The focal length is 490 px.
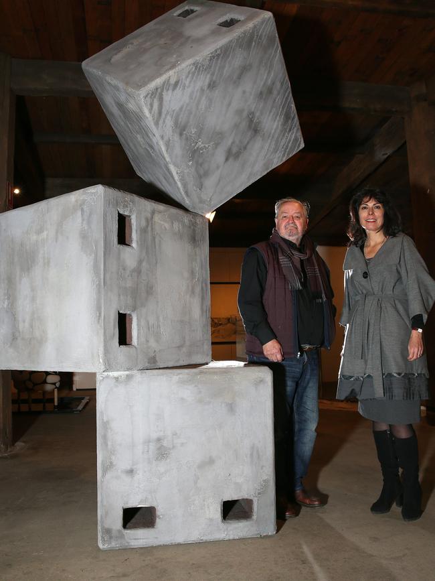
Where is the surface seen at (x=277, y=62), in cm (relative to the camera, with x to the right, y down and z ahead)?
(25, -96, 207)

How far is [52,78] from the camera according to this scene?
12.8ft

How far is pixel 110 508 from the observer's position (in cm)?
177

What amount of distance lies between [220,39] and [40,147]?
426 cm

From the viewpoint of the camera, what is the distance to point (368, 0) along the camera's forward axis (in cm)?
330

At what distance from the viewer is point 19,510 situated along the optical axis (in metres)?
2.29

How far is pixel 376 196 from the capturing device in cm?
217

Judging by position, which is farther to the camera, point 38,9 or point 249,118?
point 38,9

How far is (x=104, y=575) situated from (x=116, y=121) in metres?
1.77

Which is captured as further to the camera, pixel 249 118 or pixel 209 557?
pixel 249 118

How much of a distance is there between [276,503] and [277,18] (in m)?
3.11

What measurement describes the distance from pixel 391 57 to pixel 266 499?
3.62 m

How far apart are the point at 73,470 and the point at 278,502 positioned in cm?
146

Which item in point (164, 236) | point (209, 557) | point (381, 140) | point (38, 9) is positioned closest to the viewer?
point (209, 557)

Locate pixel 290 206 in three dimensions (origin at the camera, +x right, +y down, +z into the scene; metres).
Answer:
(0.34, -0.39, 2.27)

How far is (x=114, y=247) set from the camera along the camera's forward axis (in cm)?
180

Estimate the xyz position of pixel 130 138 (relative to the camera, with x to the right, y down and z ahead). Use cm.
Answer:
(-38, -66, 215)

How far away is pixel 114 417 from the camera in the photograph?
5.87 ft

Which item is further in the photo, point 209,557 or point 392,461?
point 392,461

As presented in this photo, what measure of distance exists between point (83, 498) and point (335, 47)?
3.58 m

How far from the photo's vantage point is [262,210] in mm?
7895

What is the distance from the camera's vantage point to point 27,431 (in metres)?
4.34

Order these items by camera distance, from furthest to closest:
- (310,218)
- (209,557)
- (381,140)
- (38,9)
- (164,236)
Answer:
(310,218), (381,140), (38,9), (164,236), (209,557)
